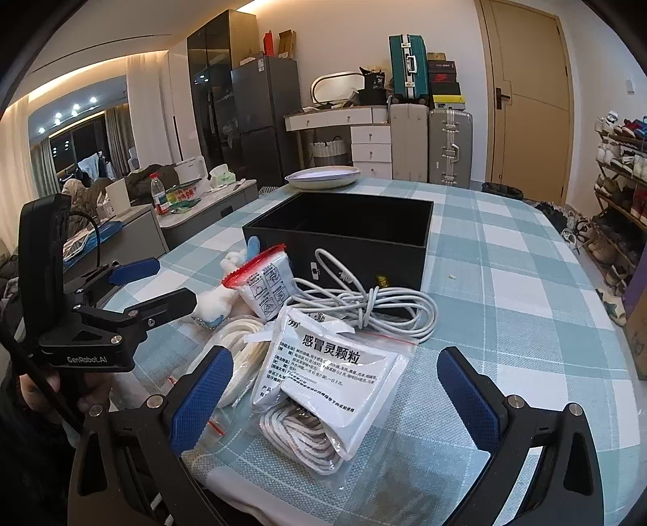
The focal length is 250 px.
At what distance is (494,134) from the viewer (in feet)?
5.425

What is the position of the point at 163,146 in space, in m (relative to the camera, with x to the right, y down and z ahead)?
(-2.501, -1.941, 2.549)

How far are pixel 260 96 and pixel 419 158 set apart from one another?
162.4cm

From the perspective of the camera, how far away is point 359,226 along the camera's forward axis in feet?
1.026

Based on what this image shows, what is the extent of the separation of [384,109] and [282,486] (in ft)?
7.193

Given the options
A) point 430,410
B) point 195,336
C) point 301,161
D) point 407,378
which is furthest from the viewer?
point 301,161

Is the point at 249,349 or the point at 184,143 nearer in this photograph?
the point at 249,349

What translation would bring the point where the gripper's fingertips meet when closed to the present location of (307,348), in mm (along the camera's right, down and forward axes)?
(-18, 4, 15)

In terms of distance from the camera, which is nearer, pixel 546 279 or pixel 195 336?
pixel 195 336

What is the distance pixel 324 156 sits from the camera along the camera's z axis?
80.42 inches

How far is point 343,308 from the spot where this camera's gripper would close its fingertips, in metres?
0.060

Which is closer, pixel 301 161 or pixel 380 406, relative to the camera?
pixel 380 406

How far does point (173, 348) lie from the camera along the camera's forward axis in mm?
203

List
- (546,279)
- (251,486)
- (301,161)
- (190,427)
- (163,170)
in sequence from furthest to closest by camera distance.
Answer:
1. (301,161)
2. (163,170)
3. (546,279)
4. (251,486)
5. (190,427)

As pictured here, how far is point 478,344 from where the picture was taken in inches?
7.33

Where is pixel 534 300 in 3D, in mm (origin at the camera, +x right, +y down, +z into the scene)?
(227, 23, 217)

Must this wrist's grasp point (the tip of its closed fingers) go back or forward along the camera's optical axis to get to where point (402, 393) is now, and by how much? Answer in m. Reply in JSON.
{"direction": "forward", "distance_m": 0.031}

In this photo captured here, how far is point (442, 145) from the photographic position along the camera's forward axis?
1575mm

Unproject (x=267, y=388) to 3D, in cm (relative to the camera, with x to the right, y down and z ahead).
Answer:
(-3.9, 6.2, 13.0)

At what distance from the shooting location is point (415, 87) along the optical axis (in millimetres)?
1417

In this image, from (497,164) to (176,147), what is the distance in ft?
13.133

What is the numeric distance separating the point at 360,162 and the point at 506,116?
1.512 m

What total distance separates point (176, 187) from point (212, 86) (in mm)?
2061

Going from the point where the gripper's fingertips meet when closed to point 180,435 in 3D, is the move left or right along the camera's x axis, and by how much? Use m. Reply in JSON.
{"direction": "left", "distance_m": 0.050}

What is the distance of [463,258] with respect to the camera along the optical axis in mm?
297

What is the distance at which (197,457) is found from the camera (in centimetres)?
11.9

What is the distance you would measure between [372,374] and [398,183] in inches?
23.04
